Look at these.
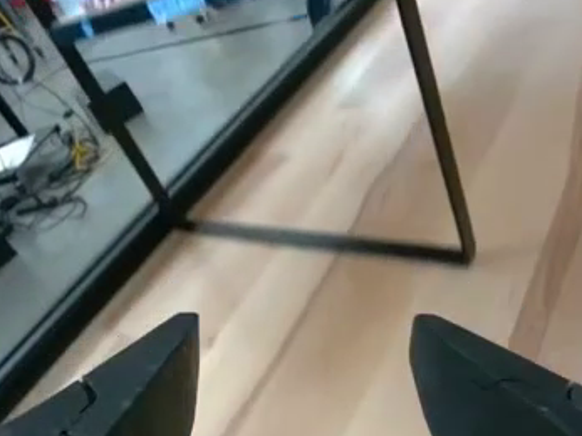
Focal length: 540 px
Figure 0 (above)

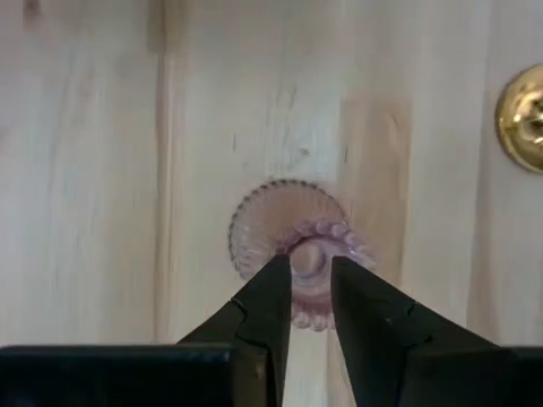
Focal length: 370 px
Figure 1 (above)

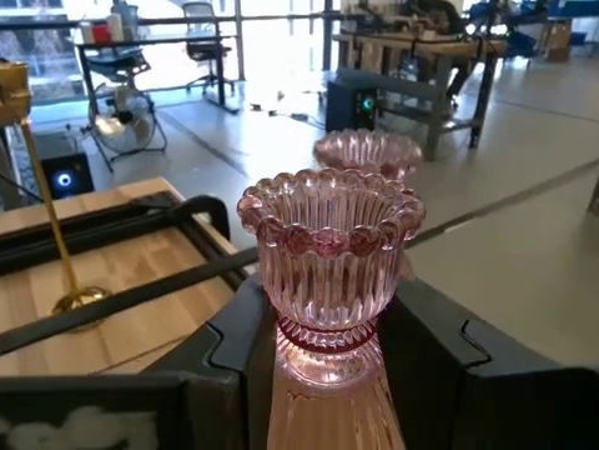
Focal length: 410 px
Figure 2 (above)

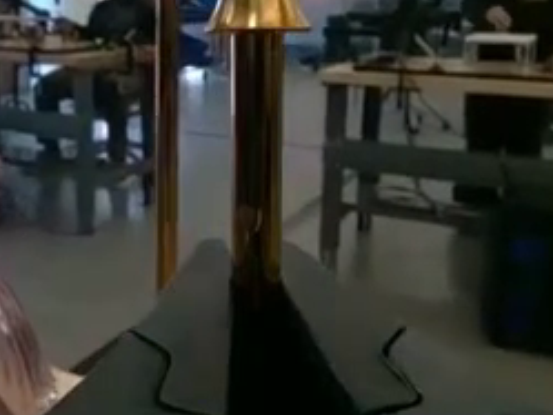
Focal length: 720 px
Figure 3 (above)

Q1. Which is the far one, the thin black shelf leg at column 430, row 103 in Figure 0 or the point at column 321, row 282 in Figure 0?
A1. point at column 321, row 282 in Figure 0

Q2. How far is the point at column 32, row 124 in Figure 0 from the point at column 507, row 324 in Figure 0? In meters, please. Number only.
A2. 3.72

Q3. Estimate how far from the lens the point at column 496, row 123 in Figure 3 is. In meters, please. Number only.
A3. 2.93

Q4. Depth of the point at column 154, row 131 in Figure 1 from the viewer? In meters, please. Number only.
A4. 0.20

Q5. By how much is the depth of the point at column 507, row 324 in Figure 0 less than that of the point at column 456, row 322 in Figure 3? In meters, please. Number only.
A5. 2.36

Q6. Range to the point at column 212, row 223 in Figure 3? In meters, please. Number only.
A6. 3.41

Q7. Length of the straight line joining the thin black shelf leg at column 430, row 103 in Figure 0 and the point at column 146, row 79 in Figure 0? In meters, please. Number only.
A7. 3.70

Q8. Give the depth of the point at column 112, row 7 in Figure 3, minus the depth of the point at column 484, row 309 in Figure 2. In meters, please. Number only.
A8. 1.76

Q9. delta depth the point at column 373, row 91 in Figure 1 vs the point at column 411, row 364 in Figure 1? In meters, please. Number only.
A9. 0.15

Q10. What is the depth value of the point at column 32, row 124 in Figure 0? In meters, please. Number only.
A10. 3.43

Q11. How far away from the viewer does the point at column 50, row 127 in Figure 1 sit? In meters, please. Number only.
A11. 0.20

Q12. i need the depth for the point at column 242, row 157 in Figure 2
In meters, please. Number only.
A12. 3.15

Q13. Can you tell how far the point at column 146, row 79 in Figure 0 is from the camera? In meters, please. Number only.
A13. 3.64

